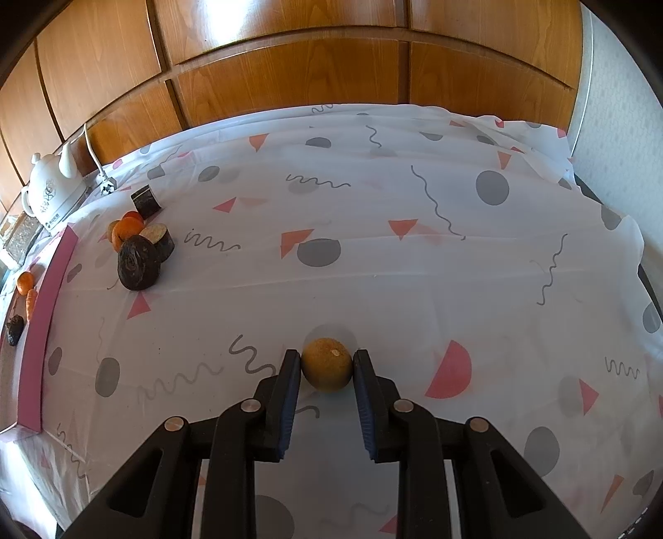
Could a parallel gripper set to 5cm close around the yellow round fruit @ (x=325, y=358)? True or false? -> True
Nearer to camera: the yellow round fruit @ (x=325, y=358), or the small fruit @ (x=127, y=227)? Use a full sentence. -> Of the yellow round fruit @ (x=325, y=358) and the small fruit @ (x=127, y=227), nearest the camera position is the yellow round fruit.
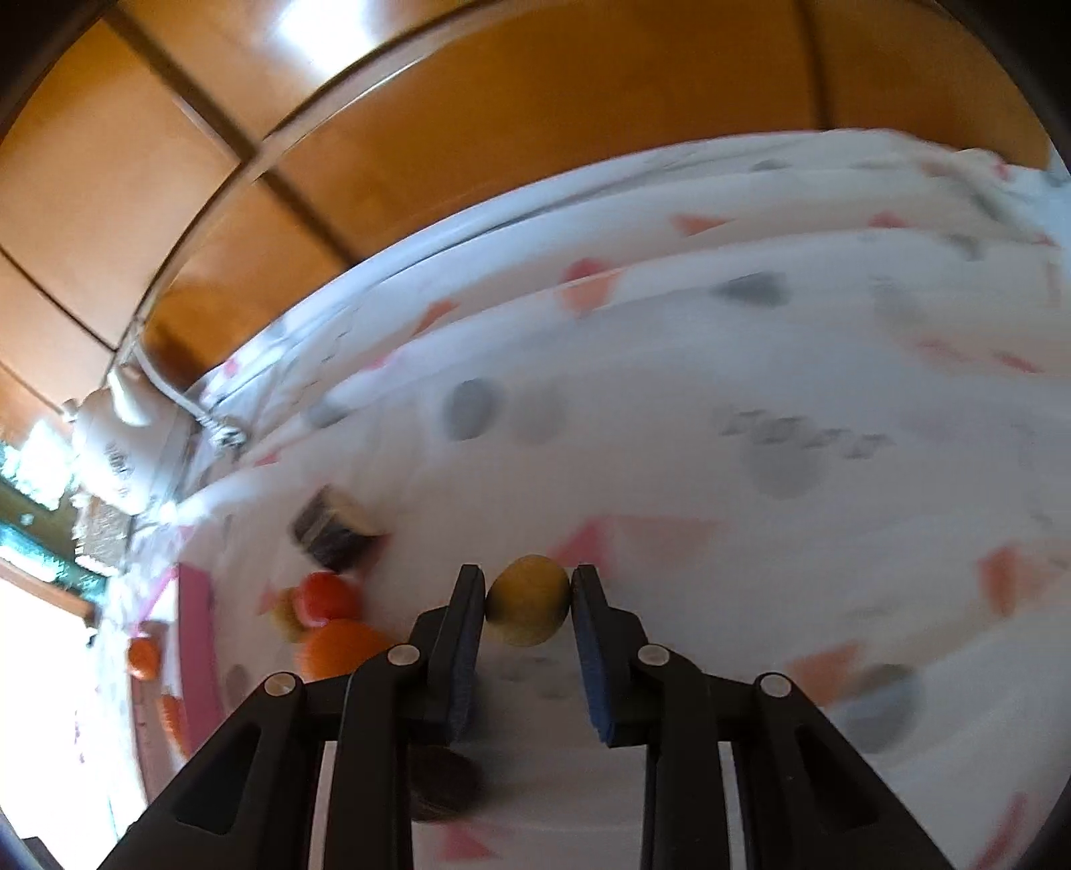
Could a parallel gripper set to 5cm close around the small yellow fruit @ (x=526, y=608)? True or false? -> True
